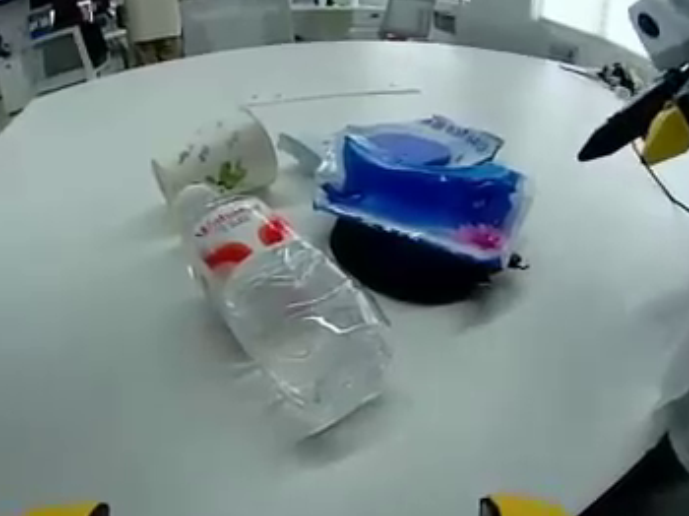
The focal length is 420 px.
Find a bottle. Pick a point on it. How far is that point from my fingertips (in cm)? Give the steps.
Where the fingertips would meet: at (287, 481), depth: about 12.4 cm
Bottle: at (286, 312), depth: about 18.0 cm
Ahead = object depth - fingertip depth = 18.0 - 12.4 = 5.6 cm
Right of the fingertips: about -0.1 cm
Down from the fingertips: about -5.5 cm
Total distance = sqrt(ahead^2 + right^2 + down^2) = sqrt(5.6^2 + (-0.1)^2 + (-5.5)^2) = 7.8 cm
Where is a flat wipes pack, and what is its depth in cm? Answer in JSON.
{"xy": [430, 193], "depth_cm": 25.4}
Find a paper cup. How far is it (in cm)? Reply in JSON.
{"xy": [219, 160], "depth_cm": 27.9}
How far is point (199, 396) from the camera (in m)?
0.198
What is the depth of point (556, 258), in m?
0.266
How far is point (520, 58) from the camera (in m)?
1.056
